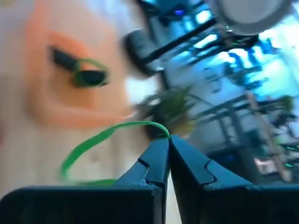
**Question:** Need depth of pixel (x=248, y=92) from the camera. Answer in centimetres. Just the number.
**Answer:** 320.3

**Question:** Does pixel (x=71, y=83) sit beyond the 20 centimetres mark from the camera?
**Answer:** yes

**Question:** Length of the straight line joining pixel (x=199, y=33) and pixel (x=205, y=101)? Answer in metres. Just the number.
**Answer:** 3.216

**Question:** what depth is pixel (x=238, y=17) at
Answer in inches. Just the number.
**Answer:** 13.7

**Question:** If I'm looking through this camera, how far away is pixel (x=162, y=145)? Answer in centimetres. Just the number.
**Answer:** 9.0

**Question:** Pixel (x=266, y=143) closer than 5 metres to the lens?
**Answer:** yes

